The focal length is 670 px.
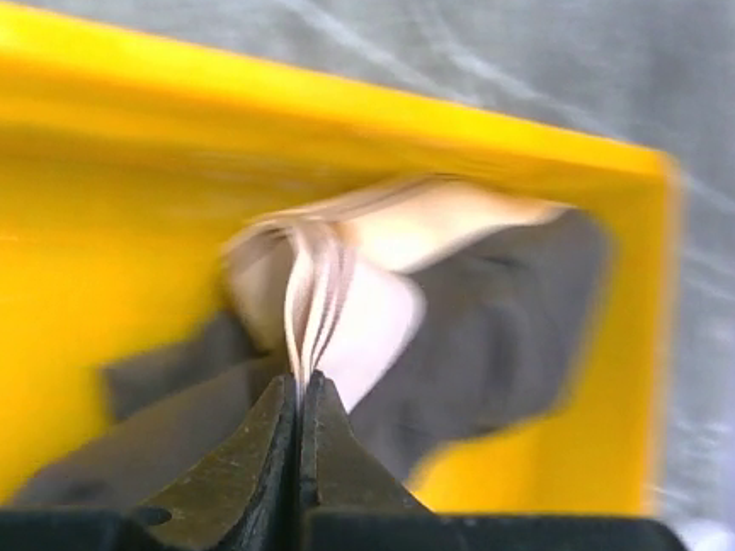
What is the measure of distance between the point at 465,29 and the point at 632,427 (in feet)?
0.655

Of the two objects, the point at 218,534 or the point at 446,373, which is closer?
the point at 218,534

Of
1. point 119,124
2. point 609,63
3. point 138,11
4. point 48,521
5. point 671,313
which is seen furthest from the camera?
point 671,313

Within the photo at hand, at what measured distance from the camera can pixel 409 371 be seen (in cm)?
23.0

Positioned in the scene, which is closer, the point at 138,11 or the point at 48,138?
the point at 48,138

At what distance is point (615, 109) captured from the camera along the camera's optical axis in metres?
0.392

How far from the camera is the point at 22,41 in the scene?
134mm

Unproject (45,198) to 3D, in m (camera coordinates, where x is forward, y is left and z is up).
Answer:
(0.194, 0.096, 0.023)

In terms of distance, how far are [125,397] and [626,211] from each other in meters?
0.234

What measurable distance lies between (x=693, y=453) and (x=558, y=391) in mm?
279

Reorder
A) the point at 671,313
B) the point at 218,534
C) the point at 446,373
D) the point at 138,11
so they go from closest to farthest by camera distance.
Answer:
1. the point at 218,534
2. the point at 138,11
3. the point at 446,373
4. the point at 671,313

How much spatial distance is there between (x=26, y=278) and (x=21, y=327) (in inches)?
0.58

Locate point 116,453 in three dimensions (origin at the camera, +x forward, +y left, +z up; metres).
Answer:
(0.183, 0.071, -0.051)

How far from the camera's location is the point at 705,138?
0.466 meters

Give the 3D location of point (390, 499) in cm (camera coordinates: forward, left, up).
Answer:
(8.1, -0.3, -2.7)

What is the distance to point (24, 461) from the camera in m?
0.193

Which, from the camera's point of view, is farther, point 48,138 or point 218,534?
point 48,138

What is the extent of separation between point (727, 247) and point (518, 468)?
26.4cm

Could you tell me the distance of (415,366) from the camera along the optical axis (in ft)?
0.760

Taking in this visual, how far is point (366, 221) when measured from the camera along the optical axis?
0.249 m

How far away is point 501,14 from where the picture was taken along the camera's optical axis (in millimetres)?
325

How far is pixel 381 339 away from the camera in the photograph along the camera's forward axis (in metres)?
0.212
